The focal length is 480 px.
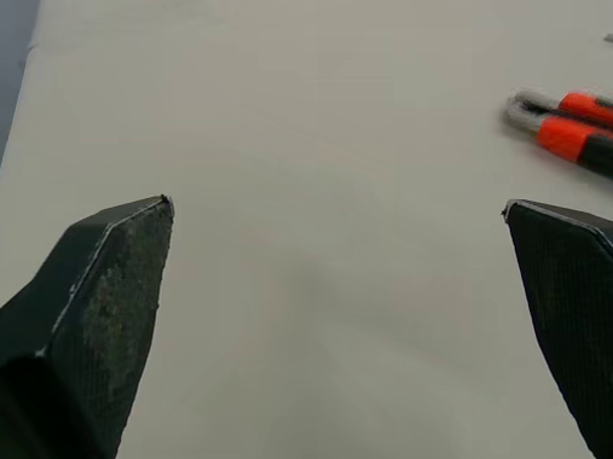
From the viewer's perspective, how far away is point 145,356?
0.266ft

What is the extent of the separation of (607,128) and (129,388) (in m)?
0.211

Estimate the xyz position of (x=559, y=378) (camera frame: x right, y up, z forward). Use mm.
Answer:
(42, -25, 77)

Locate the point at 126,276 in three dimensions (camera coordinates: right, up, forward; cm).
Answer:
(-2.8, -0.7, 7.4)

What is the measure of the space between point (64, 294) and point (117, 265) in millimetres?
12

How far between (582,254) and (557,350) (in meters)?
0.017

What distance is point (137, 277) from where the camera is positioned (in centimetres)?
7.8

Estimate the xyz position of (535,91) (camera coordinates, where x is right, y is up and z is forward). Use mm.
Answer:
(114, 69, 234)

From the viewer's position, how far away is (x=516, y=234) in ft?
0.312

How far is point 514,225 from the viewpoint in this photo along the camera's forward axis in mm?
96

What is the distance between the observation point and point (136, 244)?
7.9cm

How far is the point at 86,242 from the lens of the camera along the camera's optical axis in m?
0.068

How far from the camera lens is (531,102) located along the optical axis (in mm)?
221

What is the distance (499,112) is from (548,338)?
0.569 feet

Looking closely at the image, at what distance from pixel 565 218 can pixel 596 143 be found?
13.9 cm

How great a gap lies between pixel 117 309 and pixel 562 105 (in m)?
0.212

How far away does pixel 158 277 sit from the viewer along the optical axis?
90mm

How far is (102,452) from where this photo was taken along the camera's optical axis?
65mm
